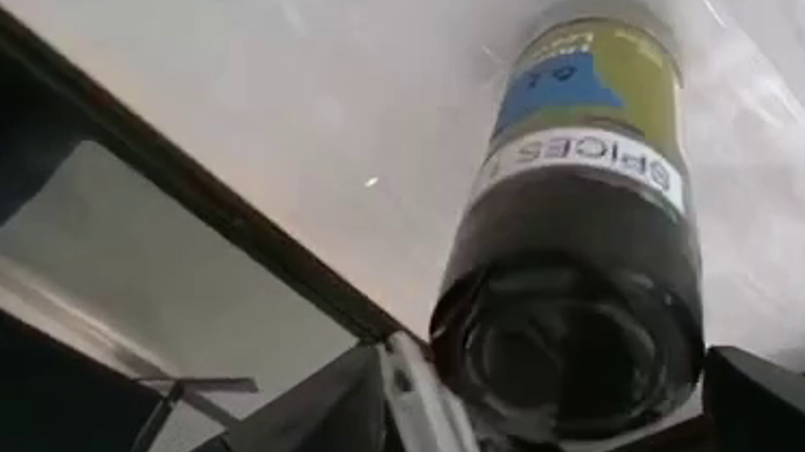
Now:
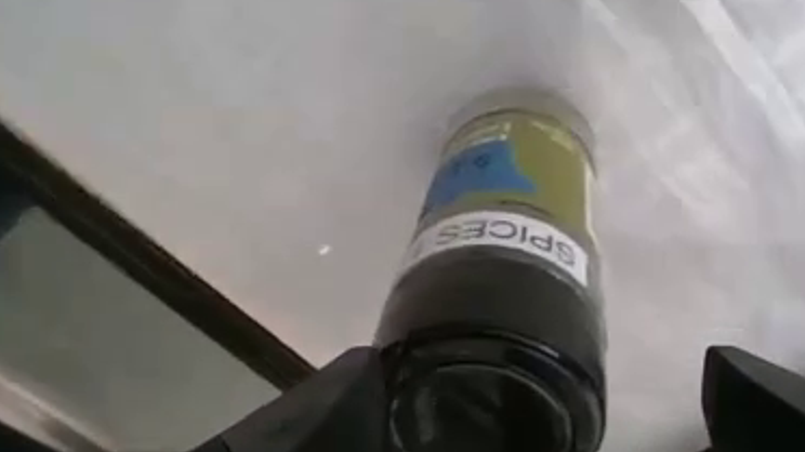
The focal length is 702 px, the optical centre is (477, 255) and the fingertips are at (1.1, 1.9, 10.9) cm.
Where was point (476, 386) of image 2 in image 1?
[559, 320]
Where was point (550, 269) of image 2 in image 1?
[642, 191]
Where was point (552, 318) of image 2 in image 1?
[645, 245]
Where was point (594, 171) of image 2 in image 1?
[681, 85]
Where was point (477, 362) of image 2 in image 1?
[560, 294]
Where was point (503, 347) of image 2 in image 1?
[589, 277]
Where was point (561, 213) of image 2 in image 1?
[651, 129]
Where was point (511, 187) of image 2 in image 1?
[597, 101]
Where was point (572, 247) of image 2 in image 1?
[665, 167]
